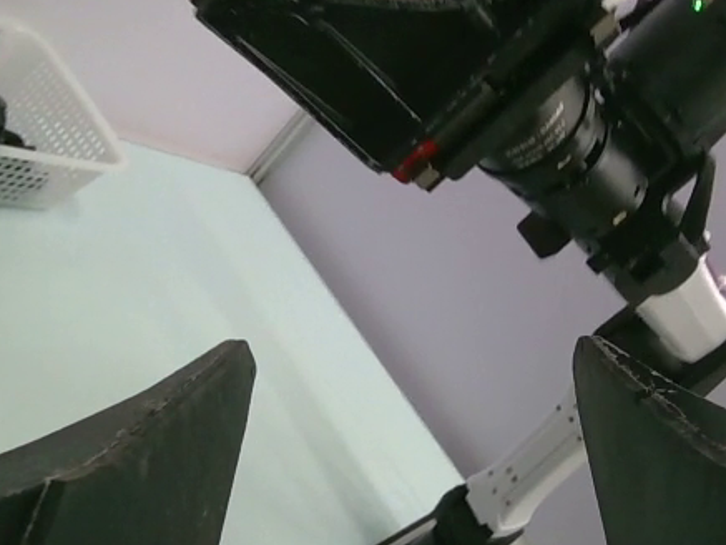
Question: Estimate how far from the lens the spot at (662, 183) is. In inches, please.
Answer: 12.1 inches

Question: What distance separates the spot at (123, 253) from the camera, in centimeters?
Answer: 82.2 centimeters

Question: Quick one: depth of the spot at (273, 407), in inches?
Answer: 31.7 inches

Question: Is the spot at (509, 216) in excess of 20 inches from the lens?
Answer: yep

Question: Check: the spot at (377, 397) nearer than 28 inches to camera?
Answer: nope

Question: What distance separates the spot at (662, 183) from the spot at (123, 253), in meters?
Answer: 0.677 meters

